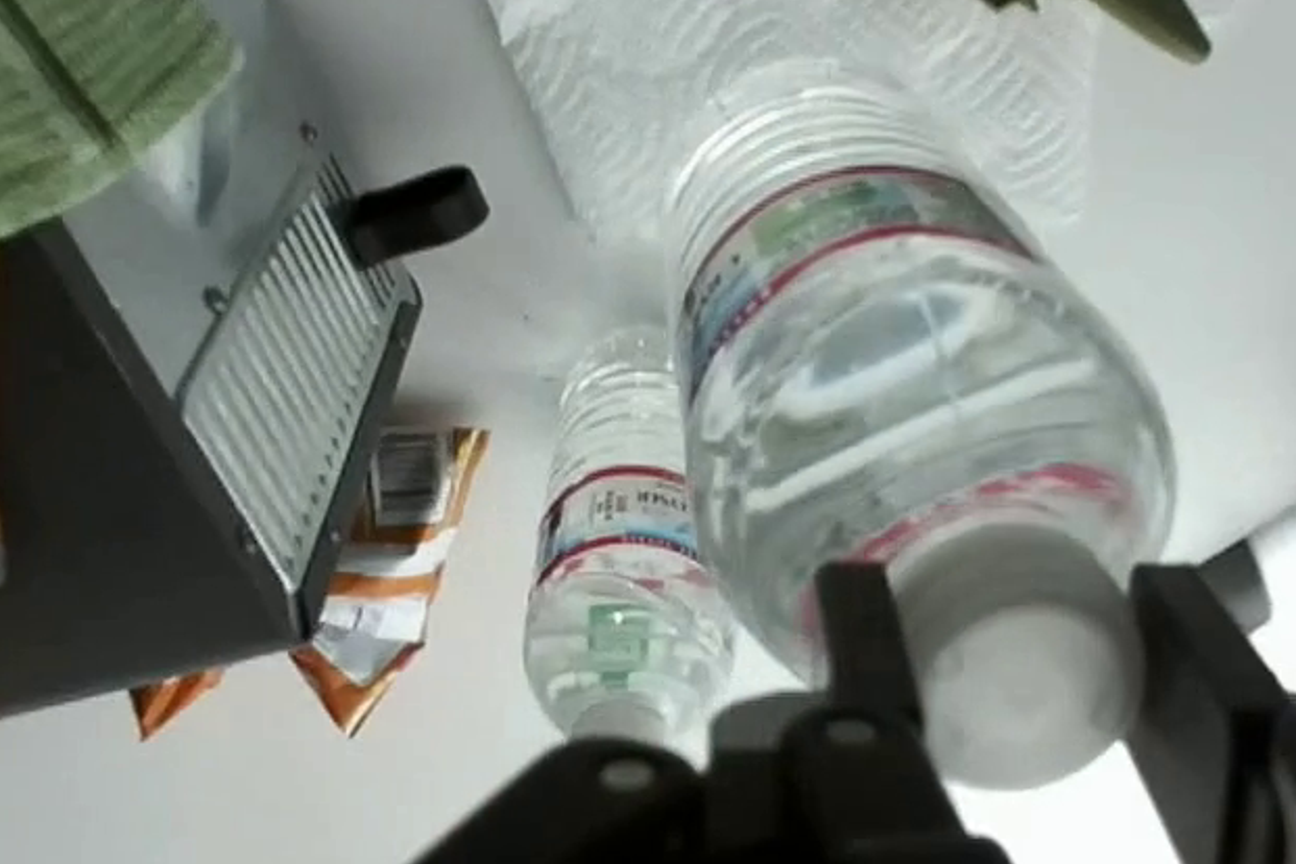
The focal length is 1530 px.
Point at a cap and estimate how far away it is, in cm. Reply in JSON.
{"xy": [1013, 606], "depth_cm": 15.6}
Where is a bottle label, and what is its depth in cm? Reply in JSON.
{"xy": [622, 512], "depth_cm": 46.7}
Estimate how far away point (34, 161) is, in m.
0.296
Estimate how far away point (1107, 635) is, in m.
0.158
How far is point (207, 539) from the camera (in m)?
0.362
